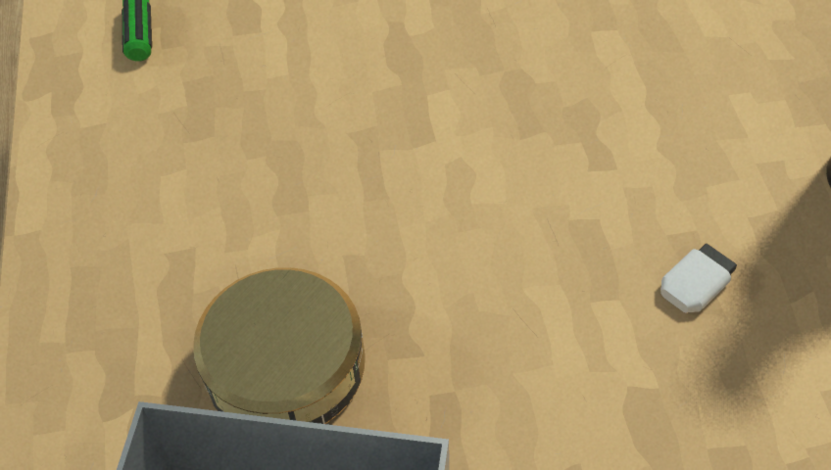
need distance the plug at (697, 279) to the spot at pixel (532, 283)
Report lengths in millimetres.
88
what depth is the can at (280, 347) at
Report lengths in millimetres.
544
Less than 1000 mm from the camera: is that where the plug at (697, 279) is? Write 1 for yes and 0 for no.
1
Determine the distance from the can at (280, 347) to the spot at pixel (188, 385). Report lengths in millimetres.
64
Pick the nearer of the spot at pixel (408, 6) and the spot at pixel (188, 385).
spot at pixel (188, 385)
